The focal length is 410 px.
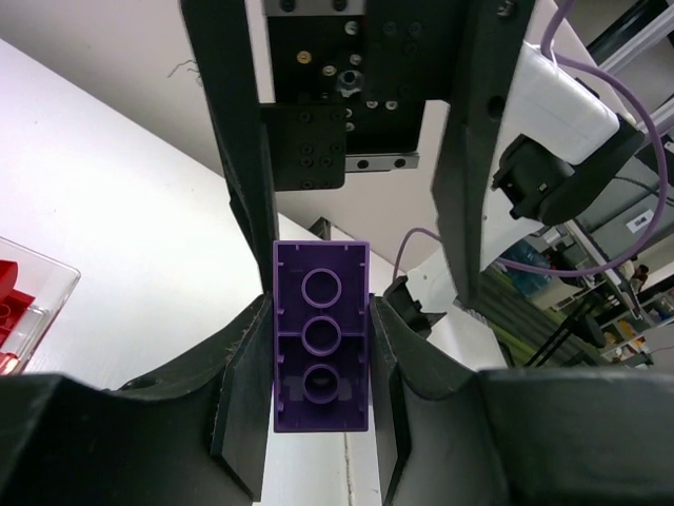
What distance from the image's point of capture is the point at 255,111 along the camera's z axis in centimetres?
15.0

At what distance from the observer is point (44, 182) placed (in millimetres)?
475

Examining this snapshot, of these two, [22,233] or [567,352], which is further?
[567,352]

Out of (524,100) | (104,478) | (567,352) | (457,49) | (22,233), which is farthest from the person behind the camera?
(567,352)

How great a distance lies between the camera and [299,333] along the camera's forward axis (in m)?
0.136

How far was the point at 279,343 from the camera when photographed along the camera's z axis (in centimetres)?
13.6

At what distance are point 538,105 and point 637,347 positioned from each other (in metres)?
4.338

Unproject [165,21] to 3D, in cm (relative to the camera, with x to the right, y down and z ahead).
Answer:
(-26.4, -35.0, 61.7)

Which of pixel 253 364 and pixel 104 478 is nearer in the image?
pixel 104 478

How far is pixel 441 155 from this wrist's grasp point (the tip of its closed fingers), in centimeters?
8.4

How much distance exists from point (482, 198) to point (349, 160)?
7.4 centimetres

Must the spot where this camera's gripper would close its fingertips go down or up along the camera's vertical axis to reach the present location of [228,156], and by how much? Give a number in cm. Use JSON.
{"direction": "up", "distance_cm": 5.5}

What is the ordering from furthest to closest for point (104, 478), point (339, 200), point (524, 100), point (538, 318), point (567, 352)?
point (538, 318)
point (567, 352)
point (339, 200)
point (524, 100)
point (104, 478)

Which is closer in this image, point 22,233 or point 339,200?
point 22,233

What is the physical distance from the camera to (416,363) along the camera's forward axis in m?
0.084

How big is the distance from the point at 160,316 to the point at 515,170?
0.437 meters

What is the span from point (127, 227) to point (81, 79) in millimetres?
319

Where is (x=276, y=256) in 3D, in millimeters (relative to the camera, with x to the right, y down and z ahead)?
(-21, 1, 136)

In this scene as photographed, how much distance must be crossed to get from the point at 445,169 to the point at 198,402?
5.66 inches

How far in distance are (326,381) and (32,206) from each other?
1.514 feet

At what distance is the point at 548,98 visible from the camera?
13.10 inches

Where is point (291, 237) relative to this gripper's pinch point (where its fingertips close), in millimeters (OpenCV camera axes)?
(-86, -48, 616)

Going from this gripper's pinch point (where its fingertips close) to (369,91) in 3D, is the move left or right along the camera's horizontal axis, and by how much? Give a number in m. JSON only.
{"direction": "right", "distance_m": 0.019}

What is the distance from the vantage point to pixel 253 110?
149 millimetres

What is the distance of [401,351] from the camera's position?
0.301 feet

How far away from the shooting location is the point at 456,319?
1.056 meters

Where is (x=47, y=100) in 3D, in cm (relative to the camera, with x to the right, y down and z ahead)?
(-40.0, -20.8, 55.7)
